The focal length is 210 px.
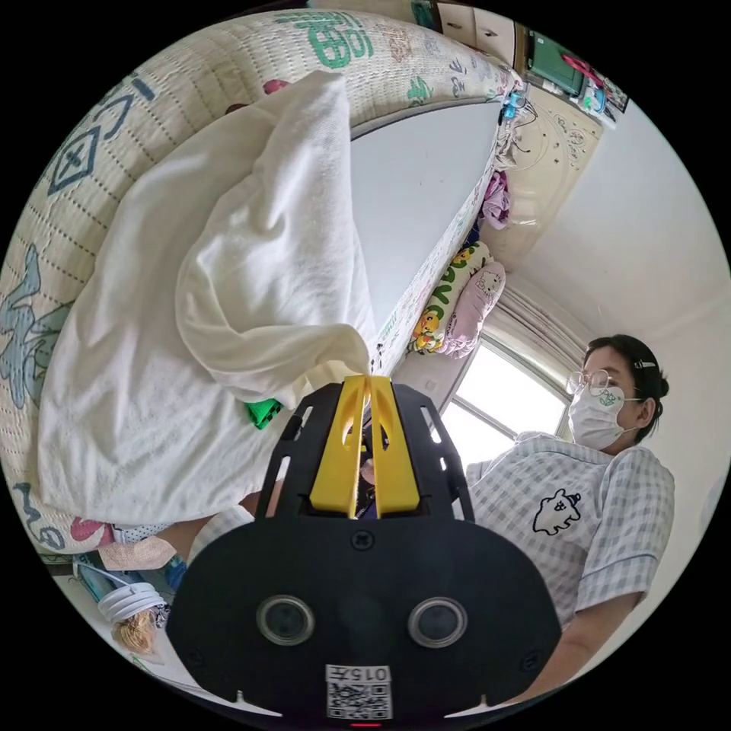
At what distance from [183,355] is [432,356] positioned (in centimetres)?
181.3

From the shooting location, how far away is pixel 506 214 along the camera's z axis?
115.0 centimetres

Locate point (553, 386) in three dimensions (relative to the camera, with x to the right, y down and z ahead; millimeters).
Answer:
(2037, 153, 1840)

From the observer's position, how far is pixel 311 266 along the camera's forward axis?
0.428 feet

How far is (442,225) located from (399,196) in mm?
389

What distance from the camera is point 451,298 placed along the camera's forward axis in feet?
4.012

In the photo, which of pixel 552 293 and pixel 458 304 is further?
pixel 552 293

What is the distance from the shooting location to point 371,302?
33.8 cm

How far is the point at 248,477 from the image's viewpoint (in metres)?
0.230

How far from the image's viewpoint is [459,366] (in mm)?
1745

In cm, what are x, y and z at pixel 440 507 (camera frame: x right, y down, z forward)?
(2.2, 4.3, 5.7)

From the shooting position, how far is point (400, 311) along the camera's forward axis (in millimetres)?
640

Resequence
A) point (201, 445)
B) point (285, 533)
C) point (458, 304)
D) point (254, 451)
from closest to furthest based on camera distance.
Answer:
point (285, 533)
point (201, 445)
point (254, 451)
point (458, 304)

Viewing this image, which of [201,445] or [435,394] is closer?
[201,445]

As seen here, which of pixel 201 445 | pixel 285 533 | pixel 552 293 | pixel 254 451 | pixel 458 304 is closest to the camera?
pixel 285 533

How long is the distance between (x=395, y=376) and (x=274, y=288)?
1.687 metres

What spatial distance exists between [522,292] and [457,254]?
1.068 m

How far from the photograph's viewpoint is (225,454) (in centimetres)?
17.1

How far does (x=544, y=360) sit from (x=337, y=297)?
217.6 centimetres

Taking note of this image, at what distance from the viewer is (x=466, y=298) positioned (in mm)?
1237

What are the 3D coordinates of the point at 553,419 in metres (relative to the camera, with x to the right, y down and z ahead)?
(2.047, 0.516, 1.804)

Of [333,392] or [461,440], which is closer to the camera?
[333,392]

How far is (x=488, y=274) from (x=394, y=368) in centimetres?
96.2
